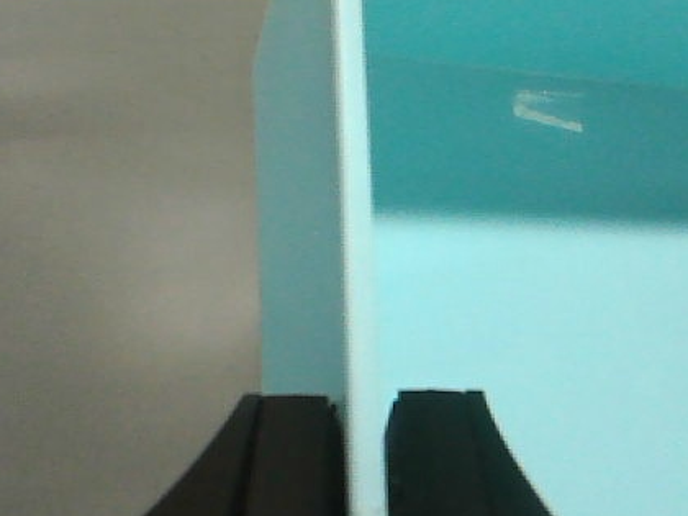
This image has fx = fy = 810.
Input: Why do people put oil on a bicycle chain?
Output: Oil cuts friction and helps keep the chain from wearing and rusting.
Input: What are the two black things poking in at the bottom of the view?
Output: They look like the fingers of a gripper.
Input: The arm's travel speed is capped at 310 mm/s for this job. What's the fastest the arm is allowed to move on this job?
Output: 310 mm/s.
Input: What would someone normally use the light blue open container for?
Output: Holding or storing things.
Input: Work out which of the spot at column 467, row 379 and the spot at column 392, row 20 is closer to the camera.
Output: spot at column 467, row 379
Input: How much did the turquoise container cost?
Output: Can't tell from the photo.
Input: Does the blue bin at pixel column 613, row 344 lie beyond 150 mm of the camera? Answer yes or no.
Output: Yes.
